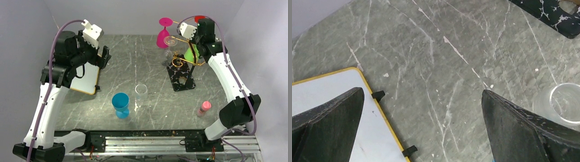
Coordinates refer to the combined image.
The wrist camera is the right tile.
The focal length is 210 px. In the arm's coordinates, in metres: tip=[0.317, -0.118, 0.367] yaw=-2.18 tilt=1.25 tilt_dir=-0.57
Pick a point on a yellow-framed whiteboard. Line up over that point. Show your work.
Yellow-framed whiteboard: pixel (309, 89)
Spot straight below the gripper: (446, 133)
Gap right in the picture ≈ -0.289 m
Gap up in the picture ≈ 0.085 m
Picture right, in the arm's axes = (cos(yaw), sin(yaw)) = (cos(-2.18), sin(-2.18)) = (-0.572, -0.820)
Picture up, in the arm's axes = (-sin(yaw), cos(yaw)) = (0.820, -0.572)
Move = gap right × picture right + gap up × picture up = -0.289 × (-0.572, -0.820) + 0.085 × (0.820, -0.572) = (0.235, 0.188) m
Goal = tip + move = (0.317, -0.118) + (0.235, 0.188) = (0.552, 0.070) m
Length of the move = √(0.235² + 0.188²) = 0.301 m
Lined up before the move (within 0.02 m)? 0.301 ≥ 0.02, so no
